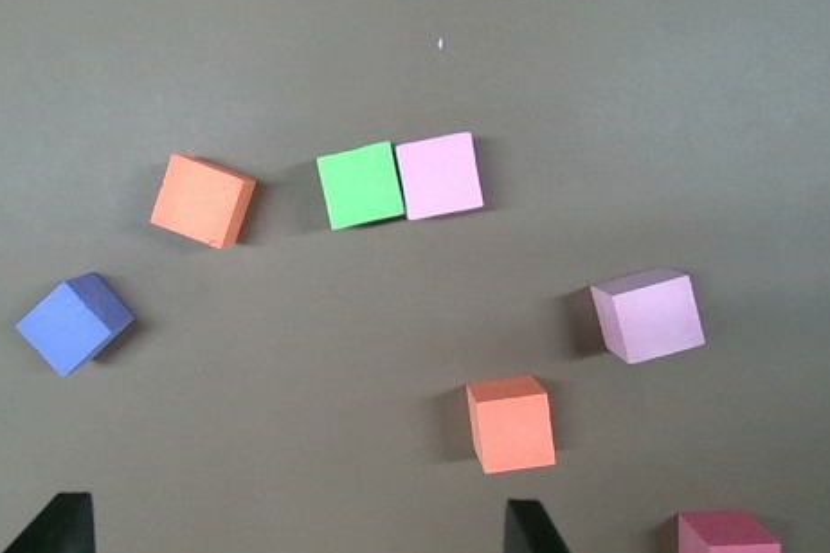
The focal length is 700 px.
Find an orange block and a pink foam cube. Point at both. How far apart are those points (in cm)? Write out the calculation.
Orange block: pixel (512, 435), depth ≈ 58.0 cm
Pink foam cube: pixel (649, 312), depth ≈ 56.2 cm
Offset in the image plane ≈ 14.8 cm
Depth offset = 58.0 - 56.2 = 1.8 cm
Straight-line distance = √(offset in the image plane² + depth offset²) = √(14.8² + 1.8²) = 14.9 cm
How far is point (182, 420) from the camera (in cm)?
64.9
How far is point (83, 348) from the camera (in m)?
0.585
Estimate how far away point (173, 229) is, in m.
0.566
